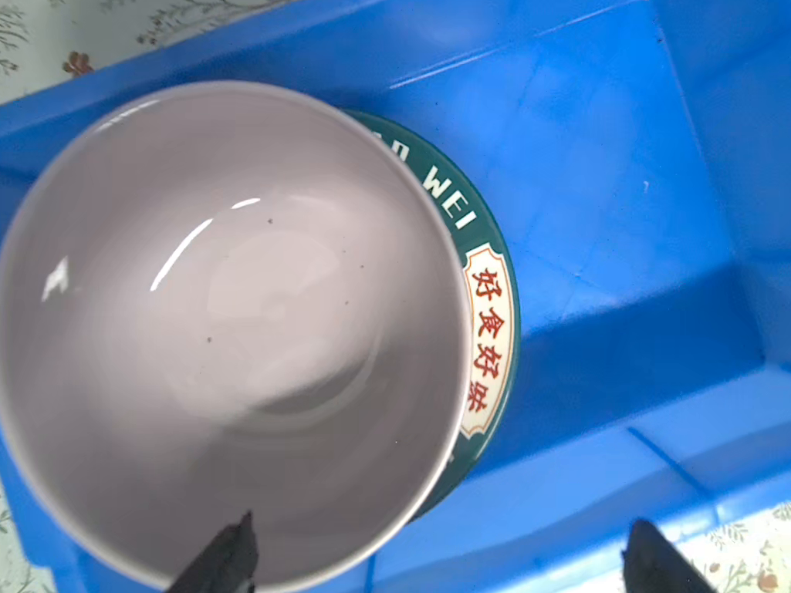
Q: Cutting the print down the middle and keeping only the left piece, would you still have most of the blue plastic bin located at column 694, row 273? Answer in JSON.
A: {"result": "no"}
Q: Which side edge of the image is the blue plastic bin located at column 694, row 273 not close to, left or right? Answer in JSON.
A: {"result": "left"}
